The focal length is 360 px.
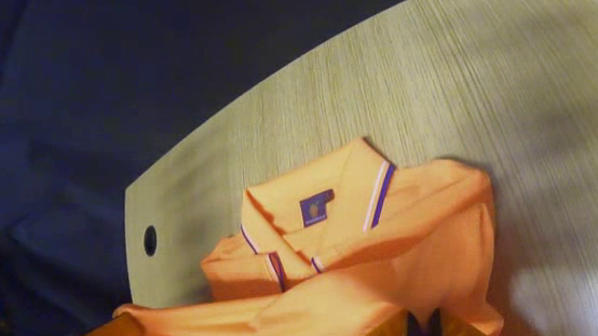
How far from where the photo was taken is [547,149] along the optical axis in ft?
0.63

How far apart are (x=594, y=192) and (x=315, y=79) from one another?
0.30 m

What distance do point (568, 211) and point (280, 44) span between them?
1.124ft

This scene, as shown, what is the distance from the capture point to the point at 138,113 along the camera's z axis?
44.6cm

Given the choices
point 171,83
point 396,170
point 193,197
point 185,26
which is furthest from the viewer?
point 193,197

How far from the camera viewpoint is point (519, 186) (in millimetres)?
200

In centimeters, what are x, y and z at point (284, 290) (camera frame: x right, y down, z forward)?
(-2.0, 12.6, 30.3)

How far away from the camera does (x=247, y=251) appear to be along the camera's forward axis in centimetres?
34.9

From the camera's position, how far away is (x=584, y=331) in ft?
0.46

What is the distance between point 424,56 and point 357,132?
3.96 inches

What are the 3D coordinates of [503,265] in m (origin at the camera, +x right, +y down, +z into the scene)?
(0.133, 0.077, 0.193)

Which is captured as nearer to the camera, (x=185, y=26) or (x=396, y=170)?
(x=396, y=170)

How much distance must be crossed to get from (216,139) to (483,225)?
0.36 metres

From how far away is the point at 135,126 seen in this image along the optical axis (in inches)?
18.51

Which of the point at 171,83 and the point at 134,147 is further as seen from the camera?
the point at 134,147

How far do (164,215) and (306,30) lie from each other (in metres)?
0.36

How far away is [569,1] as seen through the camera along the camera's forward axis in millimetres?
200

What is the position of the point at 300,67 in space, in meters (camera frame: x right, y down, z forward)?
(-0.004, -0.132, 0.392)

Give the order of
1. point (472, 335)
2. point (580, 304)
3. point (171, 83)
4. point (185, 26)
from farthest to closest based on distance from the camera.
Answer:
point (171, 83) > point (185, 26) > point (580, 304) > point (472, 335)

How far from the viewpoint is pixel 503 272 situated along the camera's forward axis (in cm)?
19.2

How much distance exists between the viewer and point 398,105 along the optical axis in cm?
28.7

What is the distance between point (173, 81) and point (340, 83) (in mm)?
212

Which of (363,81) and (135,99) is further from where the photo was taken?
(135,99)
